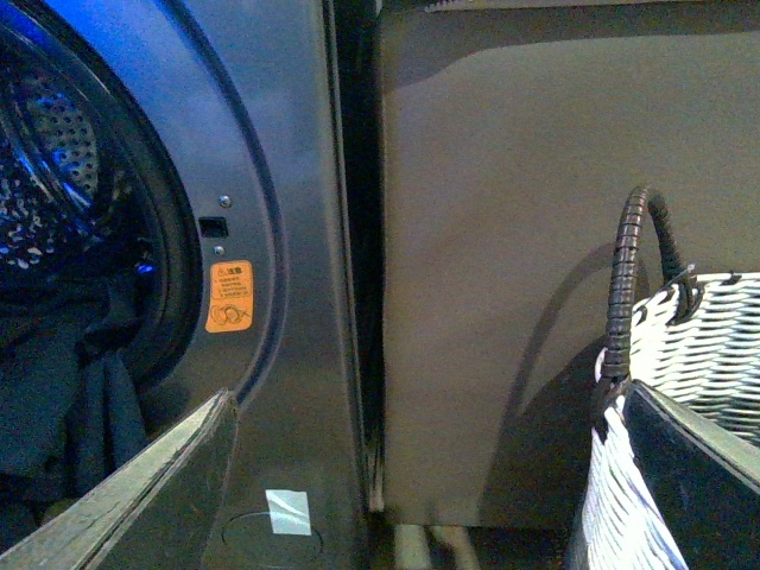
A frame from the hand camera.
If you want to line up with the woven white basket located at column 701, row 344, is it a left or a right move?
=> Right
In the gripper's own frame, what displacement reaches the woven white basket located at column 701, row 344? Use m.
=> Right by 0.234 metres, down by 0.144 metres, forward by 0.212 metres
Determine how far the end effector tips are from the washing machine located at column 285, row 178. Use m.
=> About 0.231 metres
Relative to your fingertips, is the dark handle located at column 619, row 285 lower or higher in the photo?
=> Higher
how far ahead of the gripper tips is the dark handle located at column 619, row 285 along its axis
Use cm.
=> About 11.9 centimetres
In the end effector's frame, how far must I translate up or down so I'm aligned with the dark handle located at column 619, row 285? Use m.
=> Down by 0.040 metres
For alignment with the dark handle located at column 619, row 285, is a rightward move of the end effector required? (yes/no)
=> Yes
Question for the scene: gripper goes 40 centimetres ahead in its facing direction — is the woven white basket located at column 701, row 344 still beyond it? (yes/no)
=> No
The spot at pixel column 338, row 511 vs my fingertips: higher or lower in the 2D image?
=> Lower
